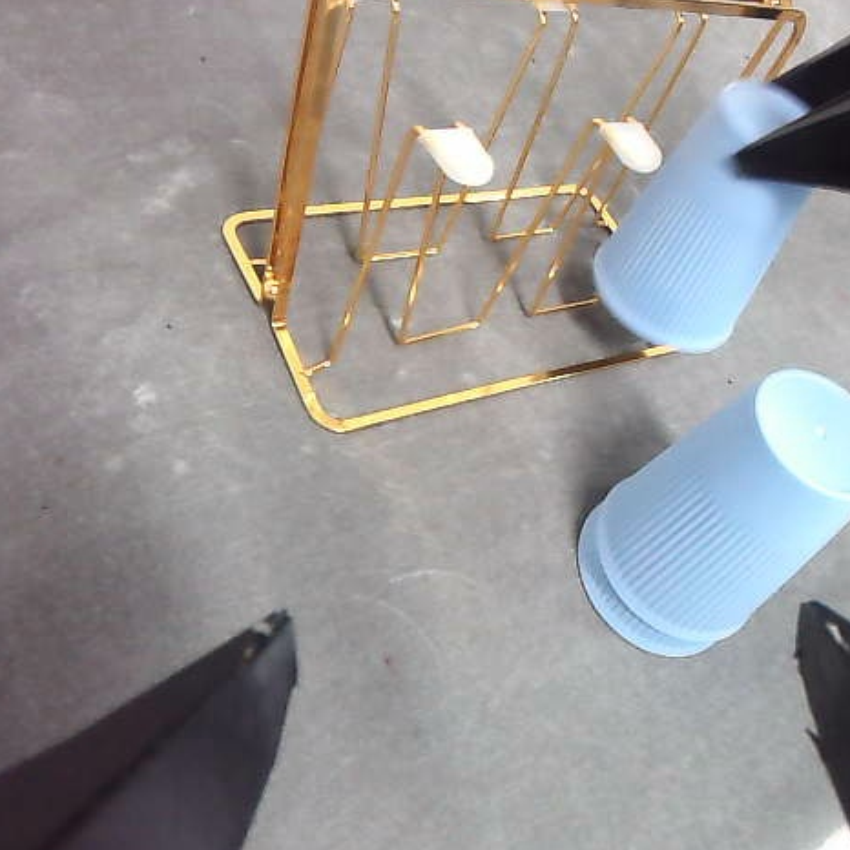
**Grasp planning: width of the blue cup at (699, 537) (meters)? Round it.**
Roughly 0.07 m

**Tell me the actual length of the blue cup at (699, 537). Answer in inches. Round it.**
Roughly 6 in

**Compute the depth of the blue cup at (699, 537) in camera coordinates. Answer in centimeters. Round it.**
Roughly 32 cm

